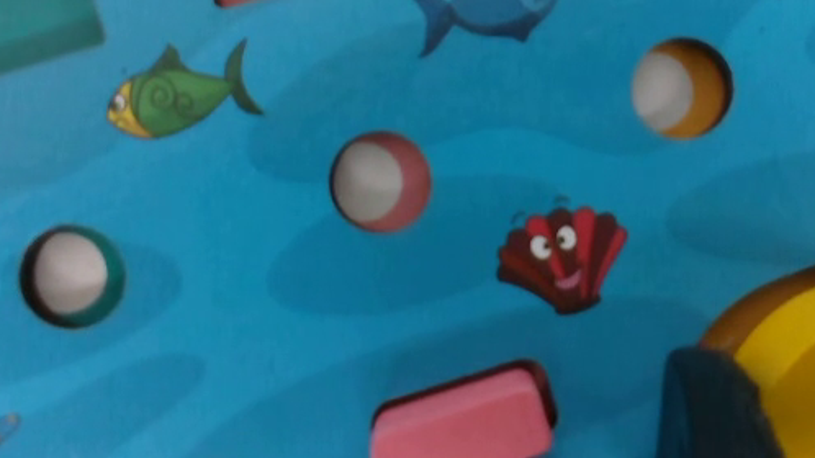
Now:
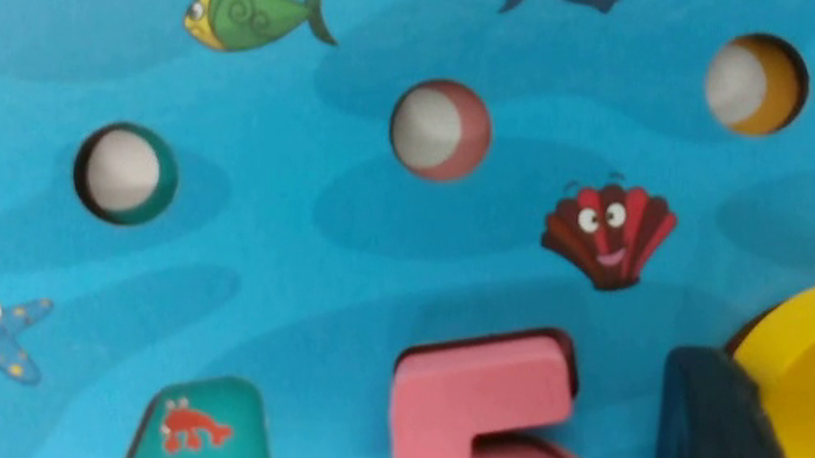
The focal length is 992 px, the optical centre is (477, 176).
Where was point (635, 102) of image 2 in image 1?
[567, 124]
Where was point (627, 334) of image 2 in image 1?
[597, 354]
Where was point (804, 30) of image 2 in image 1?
[719, 28]
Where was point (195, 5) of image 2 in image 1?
[116, 98]
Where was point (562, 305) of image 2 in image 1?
[528, 335]
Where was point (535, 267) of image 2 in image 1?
[496, 302]
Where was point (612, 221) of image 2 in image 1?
[564, 245]
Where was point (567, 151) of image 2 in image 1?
[508, 182]
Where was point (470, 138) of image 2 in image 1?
[412, 185]
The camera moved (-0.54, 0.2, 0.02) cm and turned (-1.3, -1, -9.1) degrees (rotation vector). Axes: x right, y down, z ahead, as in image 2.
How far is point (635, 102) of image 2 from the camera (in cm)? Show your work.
Same point in image 1: (567, 124)
Lens distortion: small
Without the rotation = (567, 124) rotated by (1.3, 1, 9.1) degrees = (593, 118)
Shift in x = 593 - 635 = -42 px
Pixels from centre = 593 - 477 = 116 px
Depth = (focal length * move right - pixels from centre * move ahead) / shift = (992 * (-0.54) - 116 * 0.02) / (-42) = (-535.68 - 2.32) / (-42) = -538 / (-42) = 12.8 cm
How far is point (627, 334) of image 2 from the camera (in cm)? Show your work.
Same point in image 1: (597, 354)
Lens distortion: small
Without the rotation = (597, 354) rotated by (1.3, 1, 9.1) degrees = (586, 349)
Shift in x = 586 - 627 = -41 px
Pixels from centre = 586 - 477 = 109 px
Depth = (focal length * move right - pixels from centre * move ahead) / shift = (992 * (-0.54) - 109 * 0.02) / (-41) = (-535.68 - 2.18) / (-41) = -537.86 / (-41) = 13.1 cm
